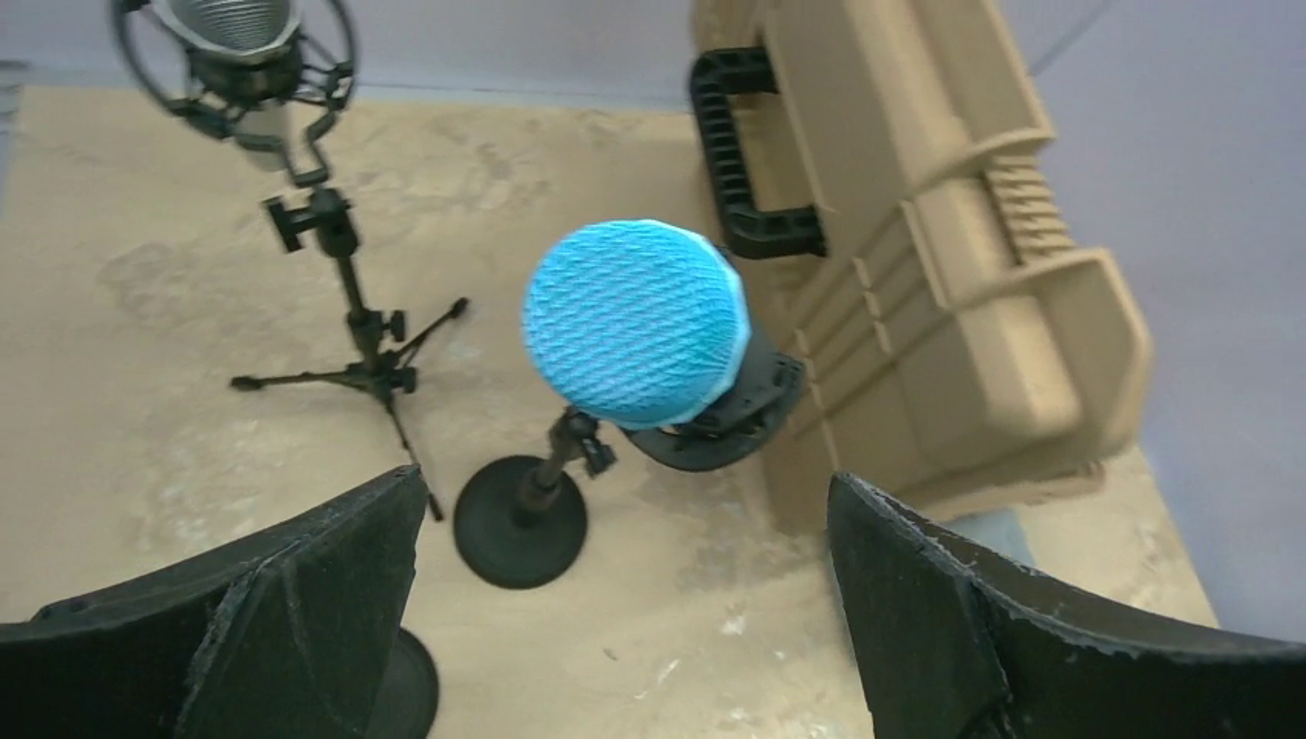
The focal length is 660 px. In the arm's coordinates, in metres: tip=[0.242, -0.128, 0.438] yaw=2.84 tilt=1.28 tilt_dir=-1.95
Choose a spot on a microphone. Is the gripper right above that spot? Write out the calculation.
Microphone: at (659, 362)
Where the gripper would land: (510, 623)
Gap right in the image ~ 0.001 m
Gap up in the image ~ 0.018 m
Image right, in the arm's axes = (cos(yaw), sin(yaw)) = (cos(2.84), sin(2.84)) = (-0.955, 0.297)
Image up, in the arm's axes = (-sin(yaw), cos(yaw)) = (-0.297, -0.955)
Move = gap right * image right + gap up * image up = 0.001 * (-0.955, 0.297) + 0.018 * (-0.297, -0.955) = (-0.006, -0.017) m
New position = tip + move = (0.242, -0.128) + (-0.006, -0.017) = (0.236, -0.145) m
Distance to move = sqrt((-0.006)**2 + (-0.017)**2) = 0.018 m
Lined up (within 0.02 m)? 0.018 < 0.02, so yes
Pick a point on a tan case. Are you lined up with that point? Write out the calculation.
Tan case: at (958, 322)
Where the gripper would land: (510, 623)
Gap right in the image ~ 0.142 m
Gap up in the image ~ 0.087 m
Image right, in the arm's axes = (cos(yaw), sin(yaw)) = (cos(2.84), sin(2.84)) = (-0.955, 0.297)
Image up, in the arm's axes = (-sin(yaw), cos(yaw)) = (-0.297, -0.955)
Move = gap right * image right + gap up * image up = 0.142 * (-0.955, 0.297) + 0.087 * (-0.297, -0.955) = (-0.161, -0.041) m
New position = tip + move = (0.242, -0.128) + (-0.161, -0.041) = (0.081, -0.169) m
Distance to move = sqrt((-0.161)**2 + (-0.041)**2) = 0.166 m
Lined up (within 0.02 m)? 0.166 >= 0.02, so no
